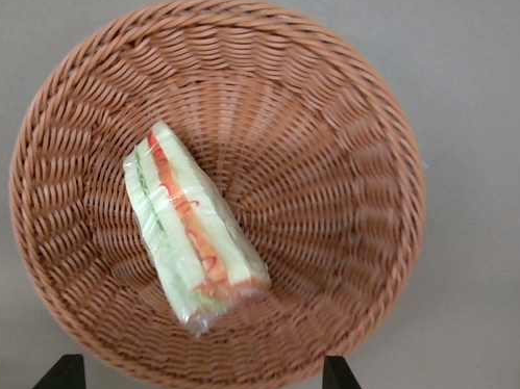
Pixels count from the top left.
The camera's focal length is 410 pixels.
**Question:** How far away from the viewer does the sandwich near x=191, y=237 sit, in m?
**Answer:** The depth is 0.235 m.

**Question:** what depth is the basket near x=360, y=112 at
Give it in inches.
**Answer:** The camera is 10.8 in from the basket near x=360, y=112.

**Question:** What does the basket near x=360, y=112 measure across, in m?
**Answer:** Looks like 0.291 m.

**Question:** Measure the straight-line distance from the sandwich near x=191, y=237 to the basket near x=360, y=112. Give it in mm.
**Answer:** Just about 144 mm.

